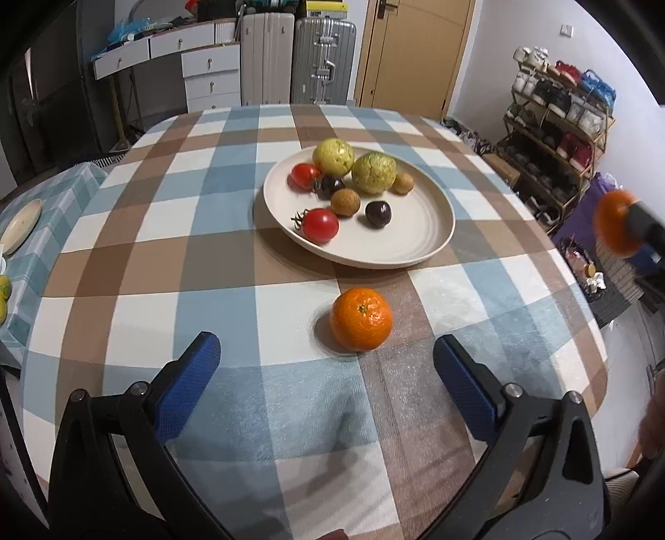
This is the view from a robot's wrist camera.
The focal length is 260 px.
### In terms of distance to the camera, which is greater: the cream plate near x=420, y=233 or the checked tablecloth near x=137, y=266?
I'd go with the cream plate.

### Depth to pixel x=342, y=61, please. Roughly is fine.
The camera is 53 inches from pixel x=342, y=61.

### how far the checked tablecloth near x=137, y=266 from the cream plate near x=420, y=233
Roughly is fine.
13 inches

